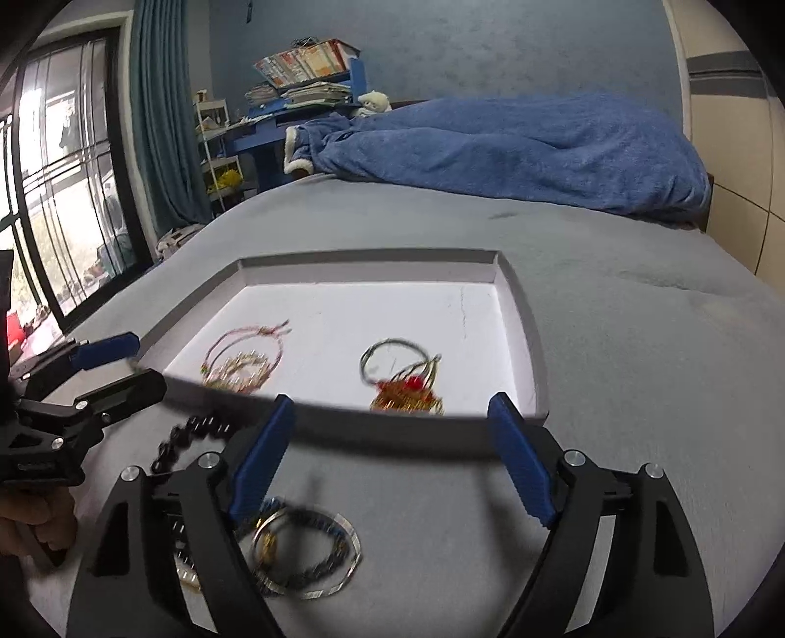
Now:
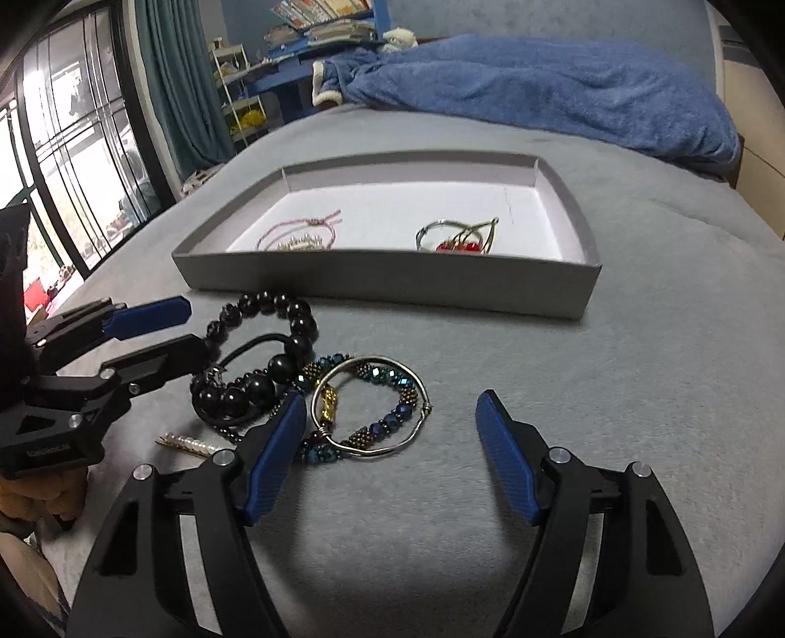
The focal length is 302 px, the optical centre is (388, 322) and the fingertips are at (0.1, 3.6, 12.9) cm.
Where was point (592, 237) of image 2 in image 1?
[545, 370]
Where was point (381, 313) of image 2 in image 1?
[320, 454]
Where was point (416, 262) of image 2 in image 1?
[352, 419]
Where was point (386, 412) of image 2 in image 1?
[320, 559]
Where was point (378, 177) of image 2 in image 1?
[333, 276]
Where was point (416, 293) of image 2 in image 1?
[351, 441]
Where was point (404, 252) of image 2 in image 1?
[340, 410]
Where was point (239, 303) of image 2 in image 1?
[188, 424]
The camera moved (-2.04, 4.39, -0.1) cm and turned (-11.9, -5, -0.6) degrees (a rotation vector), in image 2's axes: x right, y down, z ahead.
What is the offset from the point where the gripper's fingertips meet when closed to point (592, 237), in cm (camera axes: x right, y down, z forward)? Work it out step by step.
In image 1: (545, 370)
Lens distortion: too large to triangulate
Estimated depth ≈ 13.5 cm
Right of the camera ≈ 11.3 cm
Down from the camera ≈ -4.7 cm
Offset = (right, down, depth) − fingertips = (11.3, -4.7, 13.5) − (0.1, 3.6, 12.9) = (11.2, -8.3, 0.6) cm
Would the fingertips close on that exact spot? no
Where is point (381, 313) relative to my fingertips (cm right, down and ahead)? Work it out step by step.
In image 1: (320, 454)
Lens distortion: too large to triangulate
Estimated depth ≈ 16.7 cm
Right of the camera = (x − centre x) × depth ÷ focal length = (381 − 388) × 16.7 ÷ 302 = -0.4 cm
Down from the camera = (y − centre y) × depth ÷ focal length = (313 − 322) × 16.7 ÷ 302 = -0.5 cm
Offset = (right, down, depth) − fingertips = (-0.4, -0.5, 16.7) − (0.1, 3.6, 12.9) = (-0.5, -4.1, 3.8) cm
Would the fingertips close on that exact spot? no
